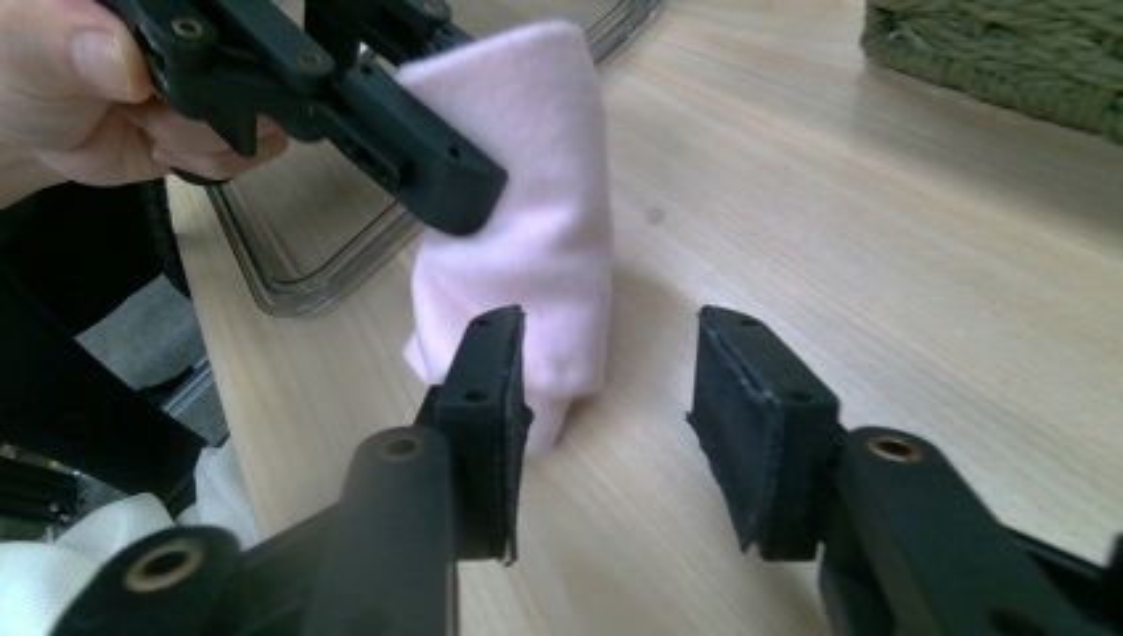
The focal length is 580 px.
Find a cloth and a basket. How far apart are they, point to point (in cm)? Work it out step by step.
Cloth: pixel (512, 86), depth ~ 11.7 cm
Basket: pixel (1026, 54), depth ~ 13.1 cm
Gap in the image plane ~ 11.8 cm
Depth gap = 13.1 - 11.7 = 1.4 cm
Total distance = sqrt(gap in the image plane**2 + depth gap**2) = sqrt(11.8**2 + 1.4**2) = 11.9 cm
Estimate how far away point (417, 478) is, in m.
0.06
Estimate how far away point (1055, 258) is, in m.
0.12
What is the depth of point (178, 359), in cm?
131.3
